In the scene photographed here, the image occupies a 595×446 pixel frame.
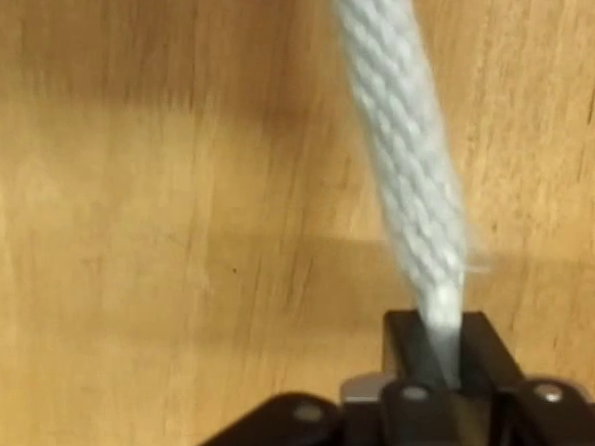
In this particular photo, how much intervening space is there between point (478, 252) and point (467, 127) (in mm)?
41

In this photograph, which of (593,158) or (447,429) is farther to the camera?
(593,158)

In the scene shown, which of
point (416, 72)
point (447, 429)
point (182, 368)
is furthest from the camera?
point (182, 368)

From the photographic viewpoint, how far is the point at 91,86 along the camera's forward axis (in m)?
0.225

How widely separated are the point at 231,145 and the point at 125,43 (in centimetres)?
4.2

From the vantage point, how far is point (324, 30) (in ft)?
0.745

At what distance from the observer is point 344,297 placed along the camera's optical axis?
0.802 ft

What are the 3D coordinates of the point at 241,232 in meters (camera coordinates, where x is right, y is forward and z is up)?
(-0.018, 0.237, -0.003)

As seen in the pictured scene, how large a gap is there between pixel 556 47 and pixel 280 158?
0.091 m

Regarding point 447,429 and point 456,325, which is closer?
point 447,429

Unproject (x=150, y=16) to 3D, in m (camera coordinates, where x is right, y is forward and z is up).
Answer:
(-0.042, 0.222, 0.059)

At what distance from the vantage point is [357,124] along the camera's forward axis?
0.233m

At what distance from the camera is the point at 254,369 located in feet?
0.811

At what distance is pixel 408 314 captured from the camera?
6.39 inches

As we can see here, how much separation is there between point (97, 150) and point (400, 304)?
0.353ft

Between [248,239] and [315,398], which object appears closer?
[315,398]

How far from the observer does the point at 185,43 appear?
0.225 metres

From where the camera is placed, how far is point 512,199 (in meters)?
0.243

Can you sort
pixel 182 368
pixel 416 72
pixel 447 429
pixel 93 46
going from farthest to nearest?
pixel 182 368
pixel 93 46
pixel 416 72
pixel 447 429

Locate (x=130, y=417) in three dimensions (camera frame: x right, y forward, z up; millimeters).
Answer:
(-56, 247, -65)

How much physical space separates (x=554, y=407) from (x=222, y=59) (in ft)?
0.480

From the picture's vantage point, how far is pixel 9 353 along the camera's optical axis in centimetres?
23.9

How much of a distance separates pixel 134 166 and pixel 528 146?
0.123m
